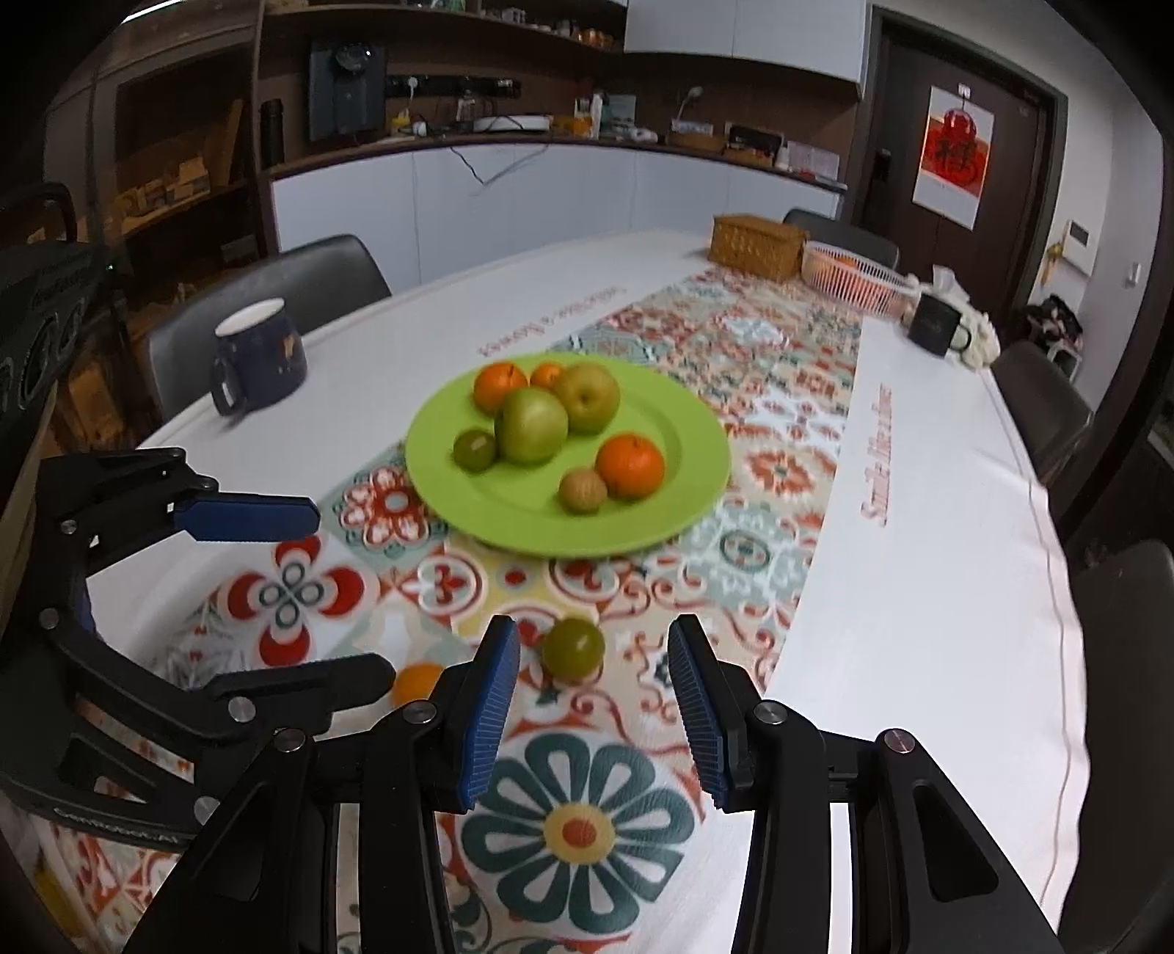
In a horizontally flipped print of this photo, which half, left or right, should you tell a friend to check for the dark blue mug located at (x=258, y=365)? right
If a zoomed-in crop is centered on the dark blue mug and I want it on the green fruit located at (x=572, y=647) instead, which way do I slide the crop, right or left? right
